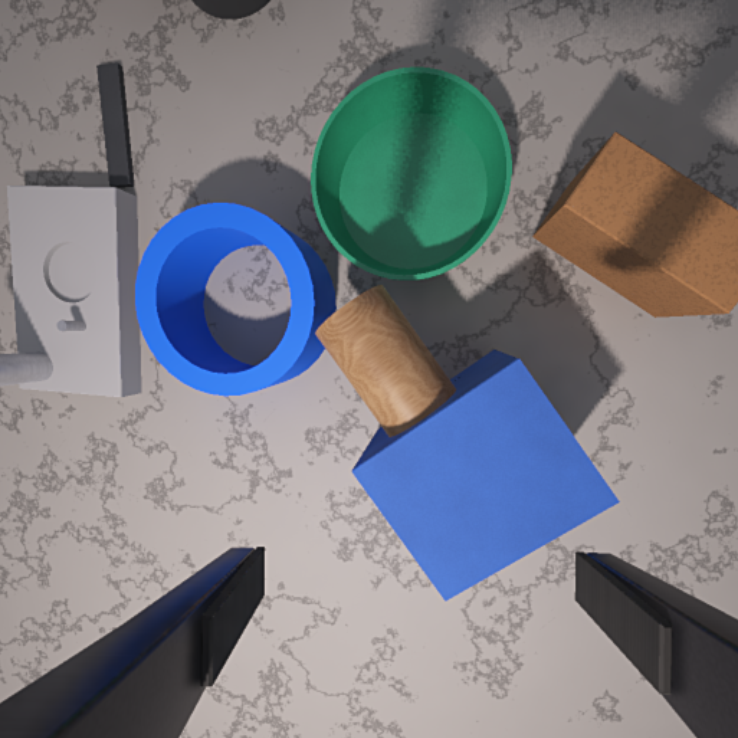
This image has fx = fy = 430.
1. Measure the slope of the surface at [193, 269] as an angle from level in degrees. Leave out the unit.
90
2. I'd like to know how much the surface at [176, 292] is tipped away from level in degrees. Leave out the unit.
90
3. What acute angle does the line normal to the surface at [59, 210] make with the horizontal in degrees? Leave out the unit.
90
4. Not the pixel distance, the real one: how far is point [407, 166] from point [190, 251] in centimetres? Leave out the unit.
13
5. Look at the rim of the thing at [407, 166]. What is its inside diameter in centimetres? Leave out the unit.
10
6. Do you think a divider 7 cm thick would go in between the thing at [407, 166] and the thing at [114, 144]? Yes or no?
yes
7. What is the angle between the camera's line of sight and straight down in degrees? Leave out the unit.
11
